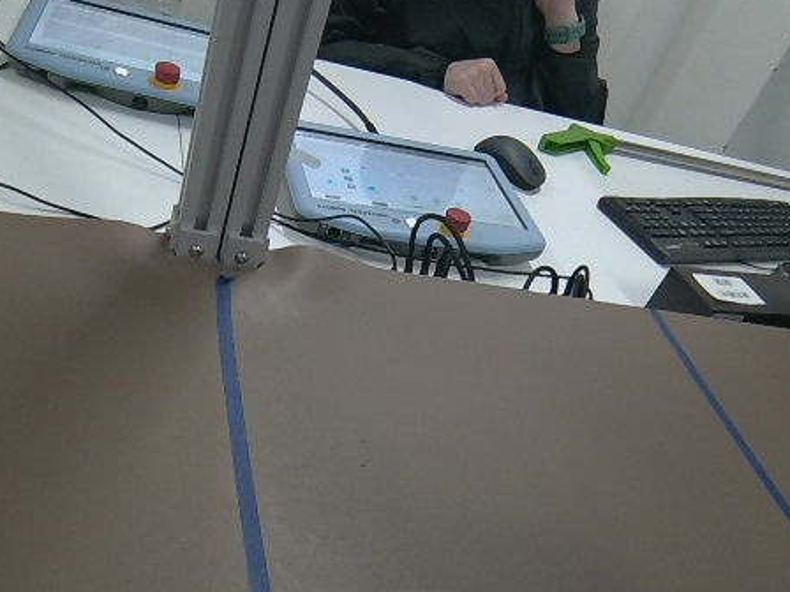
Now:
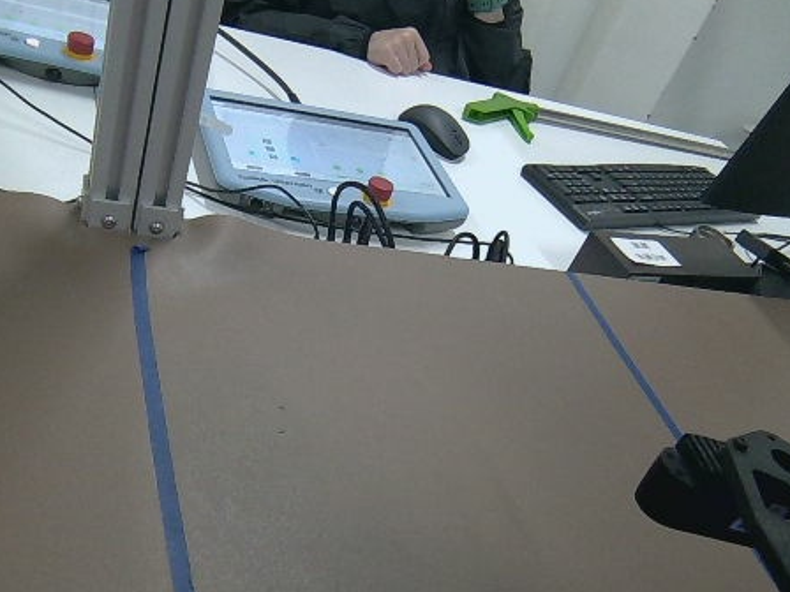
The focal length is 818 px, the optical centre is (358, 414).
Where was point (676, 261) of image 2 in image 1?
[760, 299]
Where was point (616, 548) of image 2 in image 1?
out of view
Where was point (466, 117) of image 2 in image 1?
[542, 148]
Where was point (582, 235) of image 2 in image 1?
[662, 269]
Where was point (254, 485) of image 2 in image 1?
[336, 520]
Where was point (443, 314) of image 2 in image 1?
[524, 349]
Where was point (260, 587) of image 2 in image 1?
out of view
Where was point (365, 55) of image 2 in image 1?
[442, 85]
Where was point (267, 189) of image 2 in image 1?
[345, 219]
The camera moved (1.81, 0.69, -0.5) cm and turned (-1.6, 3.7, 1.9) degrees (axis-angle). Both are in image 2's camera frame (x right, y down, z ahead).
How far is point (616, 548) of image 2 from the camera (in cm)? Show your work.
Match in image 1: out of view, so can't triangulate
Depth by eye ≈ 51.9 cm
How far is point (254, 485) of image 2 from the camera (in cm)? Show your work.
Match in image 1: (336, 520)
Lens distortion: small
With the camera's turn undone = (336, 520) rotated by (1.6, -3.7, -1.9) degrees = (286, 499)
Disparity in x = 286 − 254 = 32 px
Pixels from centre = 286 − 358 = -72 px
Depth = (focal length × move right − pixels from centre × move ahead) / disparity = (818 × 1.81 − (-72) × (-0.5)) / 32 = (1480.58 − 36) / 32 = 1444.58 / 32 = 45.1 cm
